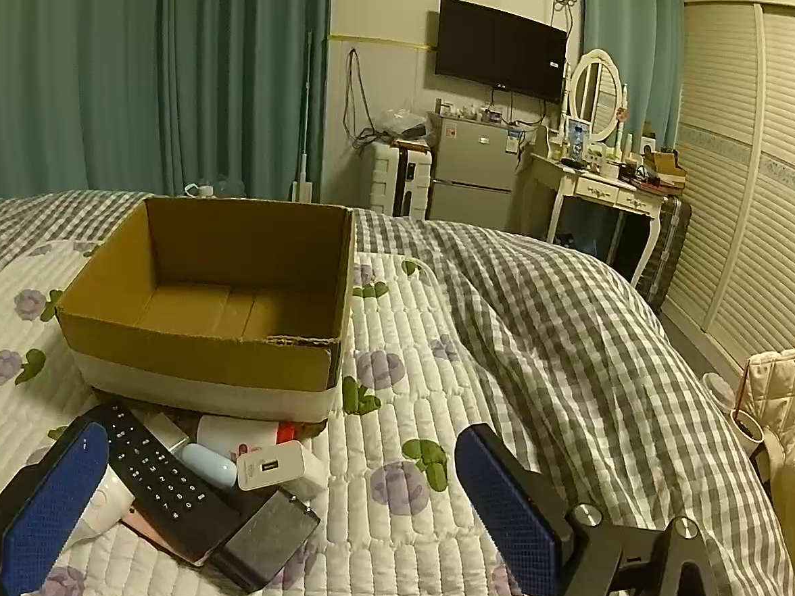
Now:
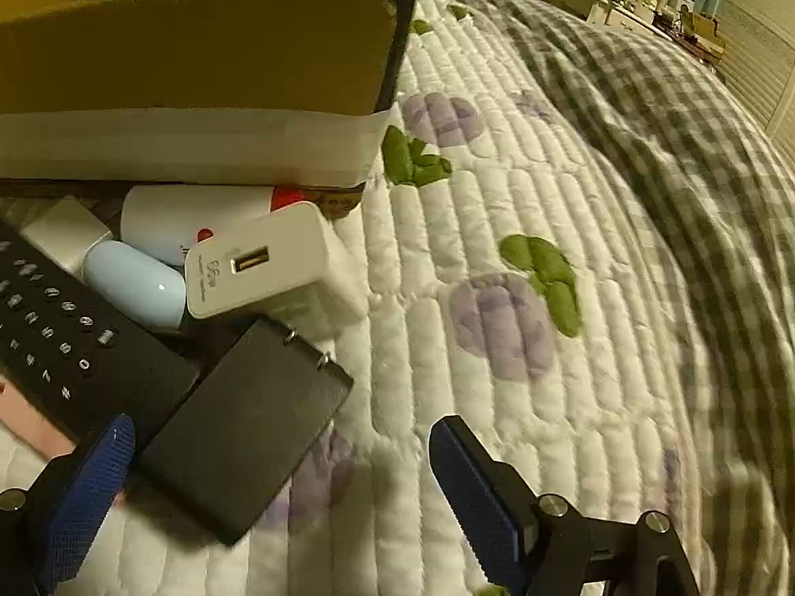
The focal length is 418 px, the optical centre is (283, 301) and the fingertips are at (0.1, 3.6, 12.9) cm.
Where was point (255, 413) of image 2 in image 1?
[276, 531]
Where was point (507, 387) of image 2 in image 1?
[398, 518]
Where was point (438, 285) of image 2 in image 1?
[366, 470]
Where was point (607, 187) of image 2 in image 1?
[483, 399]
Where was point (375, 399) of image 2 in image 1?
[328, 526]
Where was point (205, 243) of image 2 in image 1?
[247, 455]
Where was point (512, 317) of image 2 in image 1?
[404, 484]
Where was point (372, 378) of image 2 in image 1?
[328, 516]
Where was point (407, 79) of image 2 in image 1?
[363, 340]
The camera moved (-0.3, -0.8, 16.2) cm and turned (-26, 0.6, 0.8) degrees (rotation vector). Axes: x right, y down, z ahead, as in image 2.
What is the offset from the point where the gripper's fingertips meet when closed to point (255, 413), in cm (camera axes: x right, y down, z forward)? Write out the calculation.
Same point in image 1: (276, 531)
Lens distortion: too large to triangulate
Estimated depth ≈ 11.2 cm
Right of the camera = (x − centre x) × depth ÷ focal length = (255 − 283) × 11.2 ÷ 418 = -0.8 cm
Down from the camera = (y − centre y) × depth ÷ focal length = (413 − 301) × 11.2 ÷ 418 = 3.0 cm
From the fingertips = (right, down, depth) − fingertips = (-0.8, 3.0, 11.2) − (0.1, 3.6, 12.9) = (-0.9, -0.6, -1.7) cm
If I closed now, would that point be between the fingertips? yes
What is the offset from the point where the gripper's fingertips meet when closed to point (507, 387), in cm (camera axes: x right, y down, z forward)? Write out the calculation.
Same point in image 1: (398, 518)
Lens distortion: significant, but it mostly cancels in the depth
Corrected for the turn = (398, 518) rotated by (26, -0.6, -0.8) degrees = (382, 310)
Disparity in x = 382 − 507 = -125 px
Pixels from centre = 382 − 283 = 99 px
Depth = (focal length × move right − pixels from centre × move ahead) ÷ disparity = (418 × (-0.3) − 99 × 16.2) ÷ (-125) = (-125.4 − 1603.8) ÷ (-125) = -1729.2 ÷ (-125) = 13.8 cm
Right of the camera ≈ 8.4 cm
Down from the camera ≈ 3.2 cm
From the fingertips = (right, down, depth) − fingertips = (8.4, 3.2, 13.8) − (0.1, 3.6, 12.9) = (8.3, -0.4, 0.9) cm
If I closed now, would that point be between the fingertips? no
